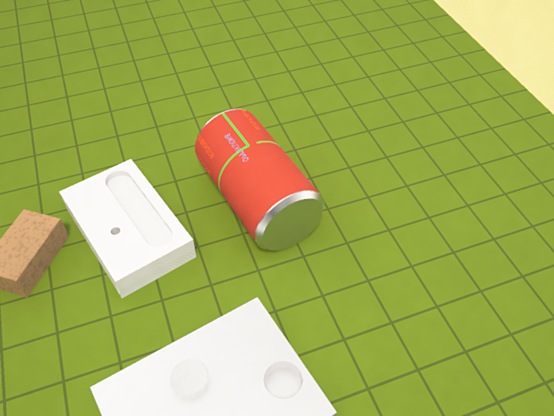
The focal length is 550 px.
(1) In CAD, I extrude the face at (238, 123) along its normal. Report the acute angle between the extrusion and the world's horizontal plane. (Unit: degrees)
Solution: 84
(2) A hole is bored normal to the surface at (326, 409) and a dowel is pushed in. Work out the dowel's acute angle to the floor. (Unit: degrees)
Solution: 90
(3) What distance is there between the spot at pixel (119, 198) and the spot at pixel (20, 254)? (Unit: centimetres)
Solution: 9.3
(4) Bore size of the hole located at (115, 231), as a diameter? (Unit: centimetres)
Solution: 0.8
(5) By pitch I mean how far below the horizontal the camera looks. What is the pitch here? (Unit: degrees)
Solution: 50
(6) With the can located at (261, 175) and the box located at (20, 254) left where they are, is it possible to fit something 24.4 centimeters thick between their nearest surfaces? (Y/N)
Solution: N
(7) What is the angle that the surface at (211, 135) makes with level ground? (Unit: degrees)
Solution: 40
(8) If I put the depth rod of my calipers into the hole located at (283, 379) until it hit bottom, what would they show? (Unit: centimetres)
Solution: 1.2
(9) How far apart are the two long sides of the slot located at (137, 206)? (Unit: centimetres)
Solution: 2.3
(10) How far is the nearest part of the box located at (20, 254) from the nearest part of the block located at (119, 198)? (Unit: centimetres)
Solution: 1.0
